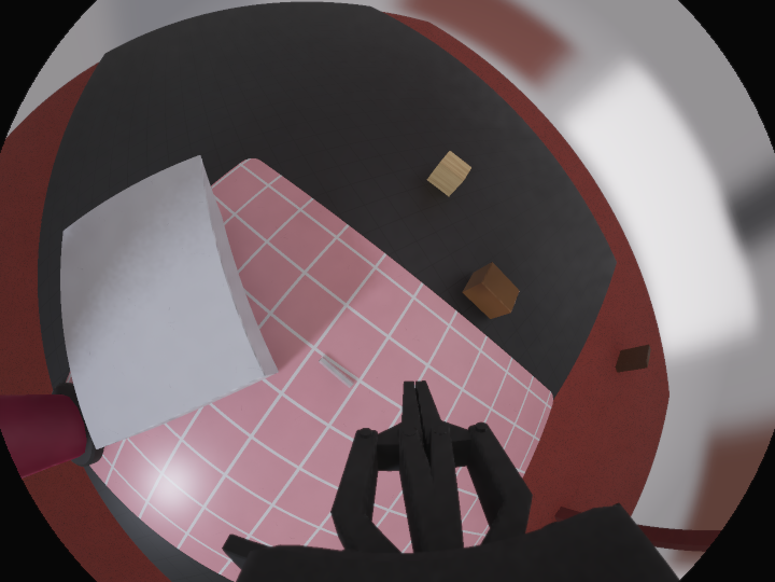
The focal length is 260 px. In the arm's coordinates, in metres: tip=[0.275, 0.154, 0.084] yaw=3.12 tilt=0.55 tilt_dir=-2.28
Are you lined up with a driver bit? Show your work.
Driver bit: pixel (336, 372)
Going straight down, the gripper lands at: (362, 382)
Offset right in the image ≈ -0.026 m
Offset up in the image ≈ 0.008 m
Image right, in the arm's axes = (cos(yaw), sin(yaw)) = (cos(3.12), sin(3.12)) = (-1.000, 0.022)
Image up, in the arm's axes = (-sin(yaw), cos(yaw)) = (-0.022, -1.000)
Move = offset right * image right + offset up * image up = -0.026 * (-1.000, 0.022) + 0.008 * (-0.022, -1.000) = (0.026, -0.009) m
New position = tip + move = (0.275, 0.154) + (0.026, -0.009) = (0.301, 0.145) m
Length of the move = sqrt(0.026^2 + (-0.009)^2) = 0.028 m
Lined up (within 0.02 m)? 0.028 >= 0.02, so no
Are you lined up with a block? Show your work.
Block: pixel (491, 291)
Going straight down, the gripper lands at: (362, 382)
Offset right in the image ≈ 0.131 m
Offset up in the image ≈ 0.090 m
Image right, in the arm's axes = (cos(yaw), sin(yaw)) = (cos(3.12), sin(3.12)) = (-1.000, 0.022)
Image up, in the arm's axes = (-sin(yaw), cos(yaw)) = (-0.022, -1.000)
Move = offset right * image right + offset up * image up = 0.131 * (-1.000, 0.022) + 0.090 * (-0.022, -1.000) = (-0.133, -0.087) m
New position = tip + move = (0.275, 0.154) + (-0.133, -0.087) = (0.142, 0.067) m
Length of the move = sqrt((-0.133)^2 + (-0.087)^2) = 0.159 m
Lined up (within 0.02 m)? 0.159 >= 0.02, so no
